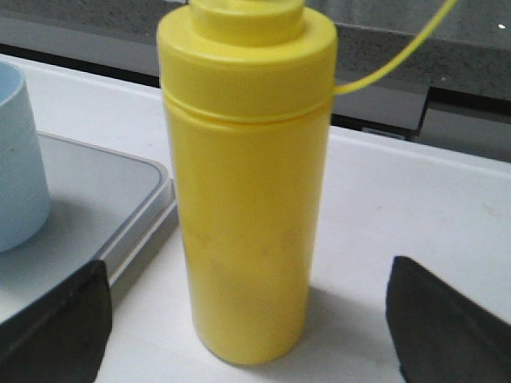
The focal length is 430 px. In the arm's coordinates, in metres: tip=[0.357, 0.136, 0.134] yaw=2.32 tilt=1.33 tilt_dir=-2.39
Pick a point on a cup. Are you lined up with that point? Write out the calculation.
Cup: at (10, 188)
Going straight down, the gripper lands: below the picture
Error right in the picture ≈ -0.119 m
Error up in the picture ≈ 0.090 m
Picture right, in the arm's axes = (cos(yaw), sin(yaw)) = (cos(2.32), sin(2.32)) = (-0.681, 0.732)
Picture up, in the arm's axes = (-sin(yaw), cos(yaw)) = (-0.732, -0.681)
Move = error right · picture right + error up · picture up = -0.119 · (-0.681, 0.732) + 0.090 · (-0.732, -0.681) = (0.015, -0.148) m
Goal = tip + move = (0.357, 0.136) + (0.015, -0.148) = (0.372, -0.012) m
Distance to move = √(0.015² + (-0.148)²) = 0.149 m
Lined up (within 0.02 m)? 0.149 ≥ 0.02, so no
